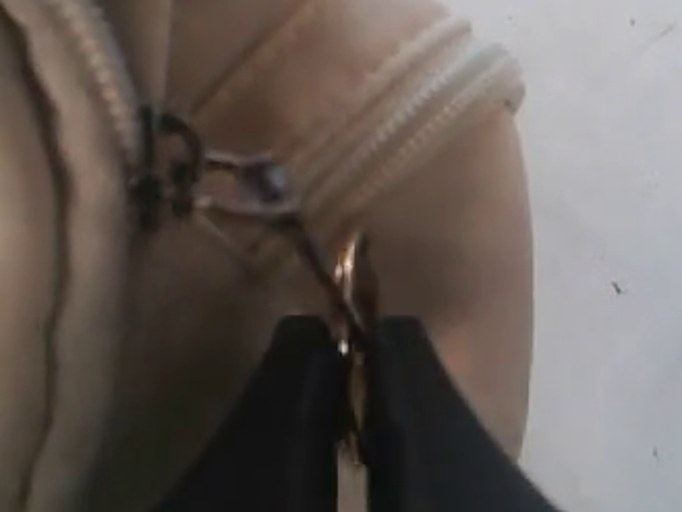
Query: Report the depth value at the spot at [674, 175]. Give it in centimetres. Tell me briefly.
Result: Close to 26.7 centimeters.
Query: distance from camera to the spot at [639, 104] (centimetres)? Answer in a sentence.
Result: It's 27.2 centimeters away.
Query: From this vantage point, how far off is the spot at [577, 73] (centimetres)? Tell me briefly.
Result: Somewhere near 27.4 centimeters.
Query: Estimate depth: the spot at [452, 440]. Give it in centimetres. Tell me briefly.
Result: About 9.1 centimeters.
Query: How far is the spot at [639, 104] from the spot at [577, 73] (centimetres)? Tell me briefly.
Result: About 1.8 centimeters, straight-line.
Query: Measure the spot at [593, 388] to the spot at [595, 237], straight line. Give it in centimetres. Answer in a sentence.
Result: My estimate is 3.9 centimeters.
Query: What's the depth of the spot at [593, 388] in this frame (centimetres)? Answer in a sentence.
Result: I'd say 24.8 centimeters.
Query: Depth estimate for the spot at [595, 237], please. Give it in centimetres. Answer in a sentence.
Result: Its depth is about 26.2 centimeters.
